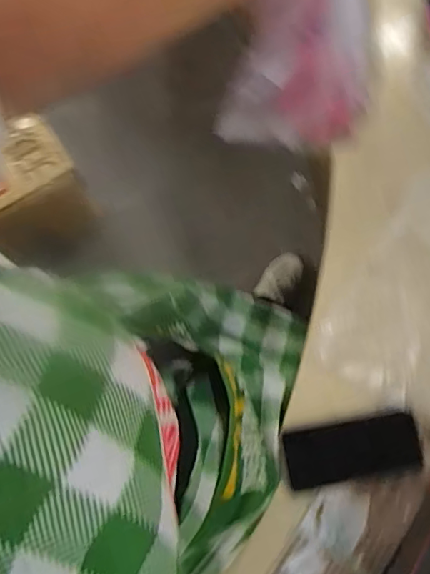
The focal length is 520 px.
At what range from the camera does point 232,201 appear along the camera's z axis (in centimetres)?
147.1

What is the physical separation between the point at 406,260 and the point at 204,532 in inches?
14.93

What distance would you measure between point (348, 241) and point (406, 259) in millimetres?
75

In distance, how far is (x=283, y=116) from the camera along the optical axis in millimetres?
412

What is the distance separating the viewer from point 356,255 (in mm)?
618

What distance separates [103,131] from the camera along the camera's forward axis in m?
1.410

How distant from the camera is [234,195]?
1.464m

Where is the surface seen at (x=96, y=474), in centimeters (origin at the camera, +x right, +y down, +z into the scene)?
(-5.4, 9.0, 25.9)

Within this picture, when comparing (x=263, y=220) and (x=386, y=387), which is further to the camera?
(x=263, y=220)

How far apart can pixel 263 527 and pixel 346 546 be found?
0.314ft

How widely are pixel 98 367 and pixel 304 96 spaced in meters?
0.268

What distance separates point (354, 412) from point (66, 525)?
1.324 feet

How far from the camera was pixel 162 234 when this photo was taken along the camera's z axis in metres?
1.517

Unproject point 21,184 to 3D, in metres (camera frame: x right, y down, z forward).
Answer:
(-0.411, -0.226, 1.239)

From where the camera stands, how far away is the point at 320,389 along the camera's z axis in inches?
23.12

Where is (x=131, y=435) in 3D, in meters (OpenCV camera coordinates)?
(-0.040, 0.078, 0.279)

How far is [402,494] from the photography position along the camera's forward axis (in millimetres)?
551

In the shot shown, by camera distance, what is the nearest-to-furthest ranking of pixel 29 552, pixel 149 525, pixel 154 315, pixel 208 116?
pixel 29 552, pixel 149 525, pixel 154 315, pixel 208 116

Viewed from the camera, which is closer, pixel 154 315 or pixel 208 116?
pixel 154 315

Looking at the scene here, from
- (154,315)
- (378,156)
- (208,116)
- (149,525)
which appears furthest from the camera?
(208,116)

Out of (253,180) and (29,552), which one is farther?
(253,180)

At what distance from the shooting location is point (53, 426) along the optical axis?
247 millimetres

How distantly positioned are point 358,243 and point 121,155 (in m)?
0.960
